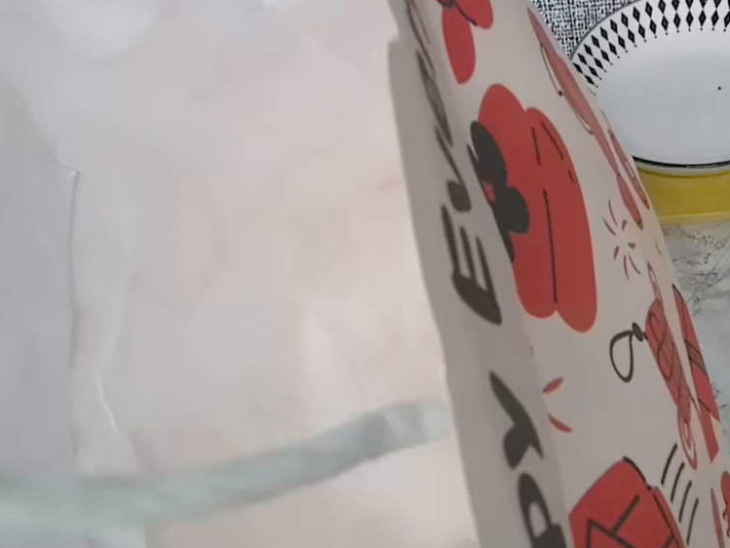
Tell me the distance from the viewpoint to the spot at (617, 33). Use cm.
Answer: 54.5 cm
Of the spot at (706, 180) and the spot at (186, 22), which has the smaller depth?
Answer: the spot at (186, 22)
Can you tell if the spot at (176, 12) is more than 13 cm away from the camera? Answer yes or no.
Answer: yes
